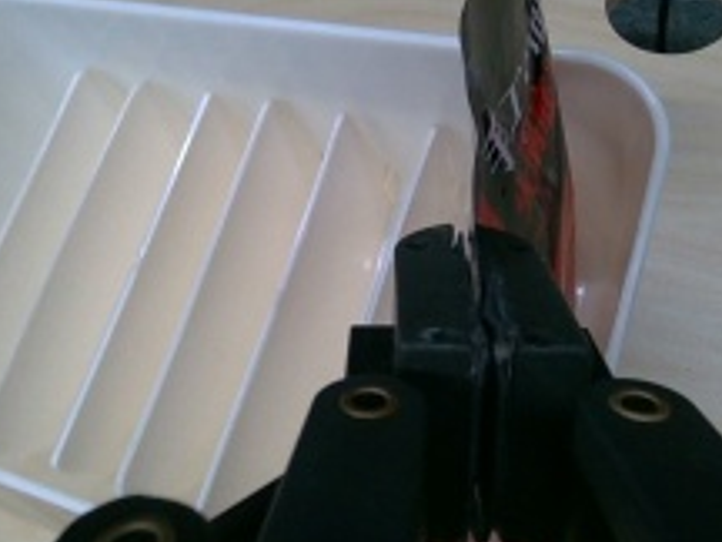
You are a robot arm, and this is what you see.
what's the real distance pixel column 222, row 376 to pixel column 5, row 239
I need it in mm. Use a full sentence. The estimated distance from pixel column 5, row 239 to pixel column 222, row 376 is 87 mm.
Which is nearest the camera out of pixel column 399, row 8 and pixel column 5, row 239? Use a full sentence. Between pixel column 399, row 8 and pixel column 5, row 239, the lens is nearest to pixel column 5, row 239.
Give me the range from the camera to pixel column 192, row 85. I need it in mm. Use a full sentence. Seen from the camera, pixel column 192, row 85 lies at a depth of 241 mm.
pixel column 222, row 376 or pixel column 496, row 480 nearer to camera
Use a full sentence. Between pixel column 222, row 376 and pixel column 496, row 480, the one more in the foreground is pixel column 496, row 480.
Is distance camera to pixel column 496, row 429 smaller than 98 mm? yep
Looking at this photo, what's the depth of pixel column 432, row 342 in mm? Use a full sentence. The distance between the lens and pixel column 432, row 342 is 78 mm.
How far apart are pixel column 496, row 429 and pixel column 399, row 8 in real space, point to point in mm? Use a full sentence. From pixel column 496, row 429 to pixel column 399, row 8 it is 263 mm.
